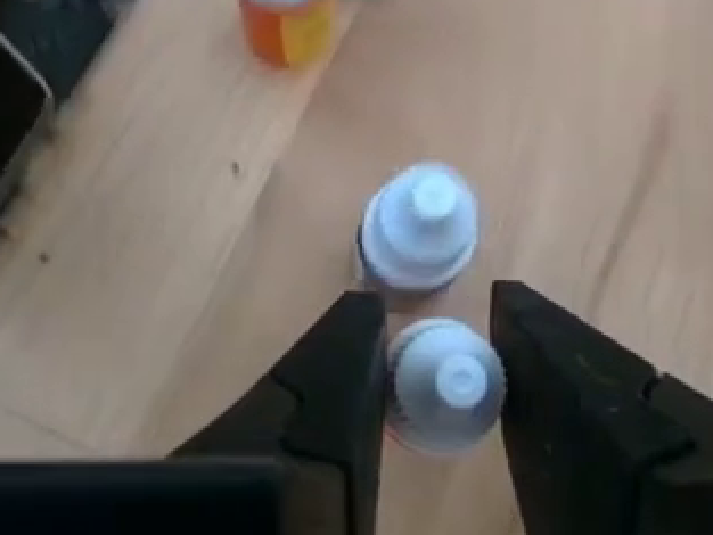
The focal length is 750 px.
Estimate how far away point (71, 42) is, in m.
0.15
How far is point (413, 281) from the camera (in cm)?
10.7
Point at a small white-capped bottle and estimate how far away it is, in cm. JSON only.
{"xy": [445, 369], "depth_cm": 9.1}
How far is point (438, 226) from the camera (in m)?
0.10
